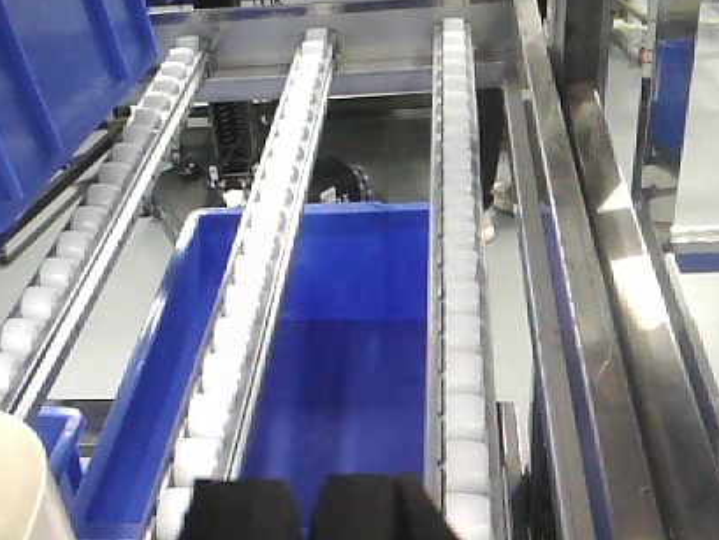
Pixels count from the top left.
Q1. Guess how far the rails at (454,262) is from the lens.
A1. 0.622 meters.

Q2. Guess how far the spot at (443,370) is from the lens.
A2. 0.533 meters.

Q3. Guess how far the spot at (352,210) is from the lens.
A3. 1.032 meters.

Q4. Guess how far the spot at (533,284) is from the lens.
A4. 0.571 meters.

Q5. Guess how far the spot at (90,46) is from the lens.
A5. 0.736 meters.

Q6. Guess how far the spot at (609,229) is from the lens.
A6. 0.605 meters.

